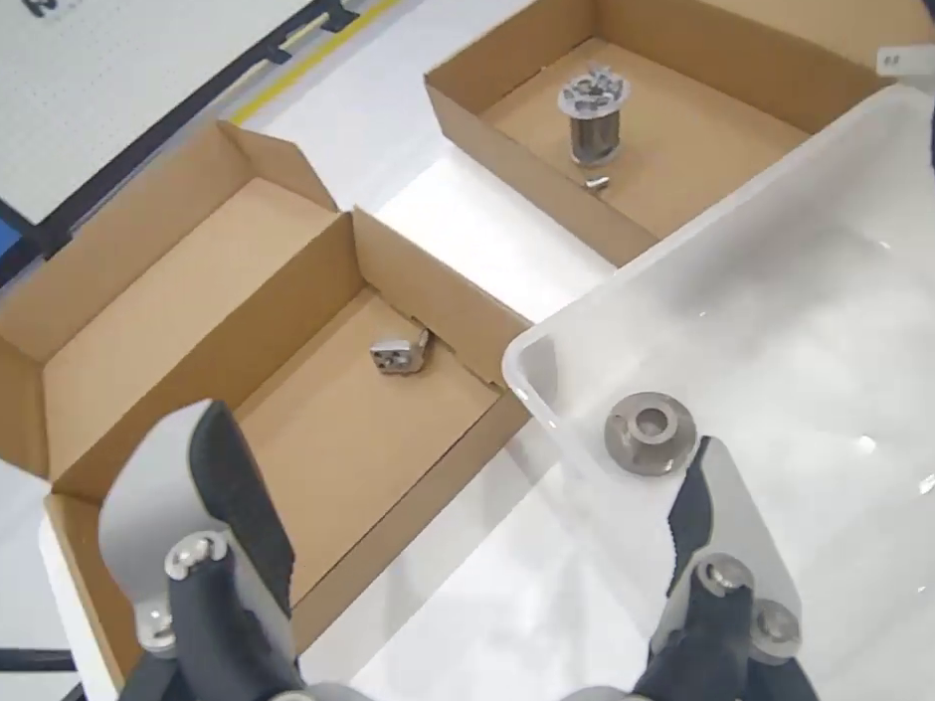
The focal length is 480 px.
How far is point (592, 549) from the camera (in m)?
0.29
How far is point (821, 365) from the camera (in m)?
0.29
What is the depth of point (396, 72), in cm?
143.3
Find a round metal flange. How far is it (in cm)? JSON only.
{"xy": [650, 432], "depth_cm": 29.4}
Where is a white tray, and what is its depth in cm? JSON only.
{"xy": [888, 381], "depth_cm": 27.6}
